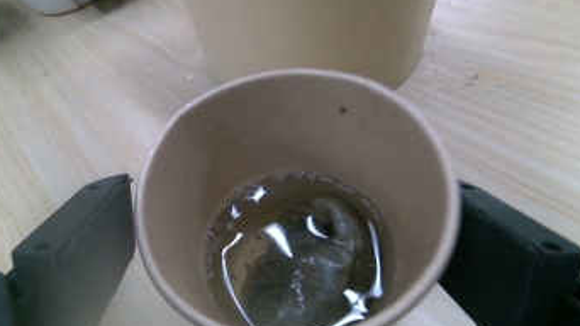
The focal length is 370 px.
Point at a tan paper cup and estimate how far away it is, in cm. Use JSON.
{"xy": [316, 121], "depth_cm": 11.6}
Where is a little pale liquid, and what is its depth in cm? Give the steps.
Position in the image: (292, 252)
Edges: (204, 254), (380, 254)
Apparent span = 380 − 204 = 176 px
Real span ≈ 4.7 cm
Depth = focal length × real span / apparent span = 370 × 4.7 / 176 = 9.9 cm
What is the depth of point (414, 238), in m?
0.084
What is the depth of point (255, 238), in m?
0.106
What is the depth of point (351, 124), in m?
0.111
